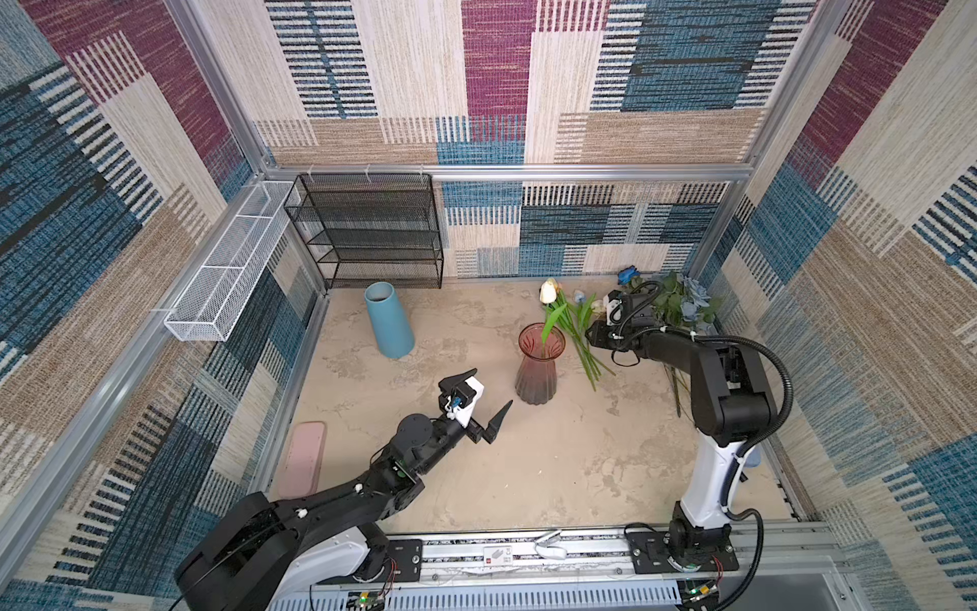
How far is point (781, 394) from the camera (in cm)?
91.1
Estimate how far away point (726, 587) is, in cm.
72.4
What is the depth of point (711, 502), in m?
0.621
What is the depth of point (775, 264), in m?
0.917
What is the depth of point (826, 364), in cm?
78.2
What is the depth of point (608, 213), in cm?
111.4
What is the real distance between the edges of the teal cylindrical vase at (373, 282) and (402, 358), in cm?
23.8
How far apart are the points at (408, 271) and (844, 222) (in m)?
1.070
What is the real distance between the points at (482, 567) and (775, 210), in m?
1.021
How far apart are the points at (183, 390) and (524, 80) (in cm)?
90.8
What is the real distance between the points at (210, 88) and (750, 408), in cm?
113.9
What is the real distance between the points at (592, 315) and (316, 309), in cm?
85.9
